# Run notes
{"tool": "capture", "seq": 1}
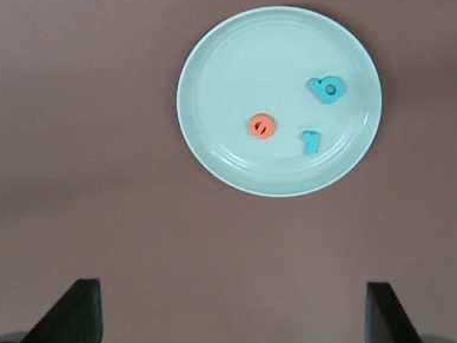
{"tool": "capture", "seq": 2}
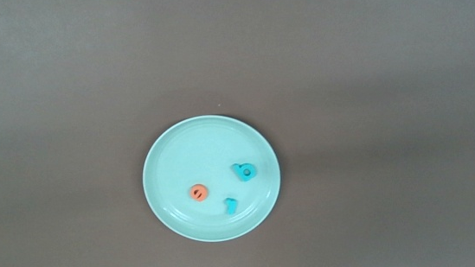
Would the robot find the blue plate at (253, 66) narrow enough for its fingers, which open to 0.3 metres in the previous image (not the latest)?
yes

